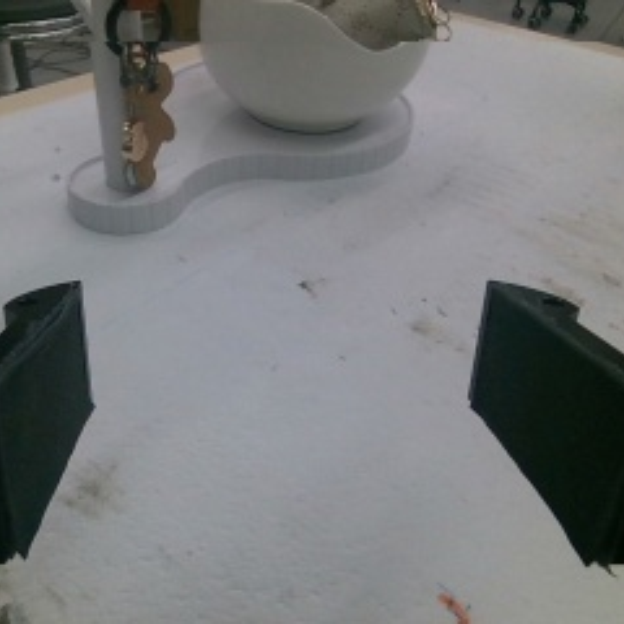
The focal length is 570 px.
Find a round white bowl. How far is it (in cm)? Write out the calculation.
Location: (310, 81)
Opposite edges: (201, 38), (393, 97)
Apparent size = √((393 - 201)² + (97 - 38)²) = 201 px
Physical size ≈ 11.0 cm
Distance = focal length · physical size / apparent size = 570 · 11.0 / 201 = 31.2 cm
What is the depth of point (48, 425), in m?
0.09
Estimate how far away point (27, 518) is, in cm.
7.8
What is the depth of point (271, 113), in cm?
31.8
